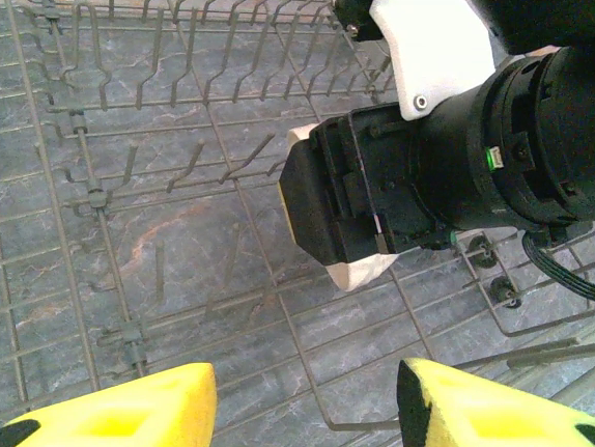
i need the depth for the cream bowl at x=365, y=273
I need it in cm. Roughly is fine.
21 cm
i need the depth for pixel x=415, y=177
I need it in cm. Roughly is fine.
17 cm
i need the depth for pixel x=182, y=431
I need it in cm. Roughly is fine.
7 cm
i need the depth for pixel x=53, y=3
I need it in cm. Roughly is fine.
40 cm
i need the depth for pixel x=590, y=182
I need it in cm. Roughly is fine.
11 cm
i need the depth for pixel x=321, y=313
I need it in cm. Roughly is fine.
36 cm
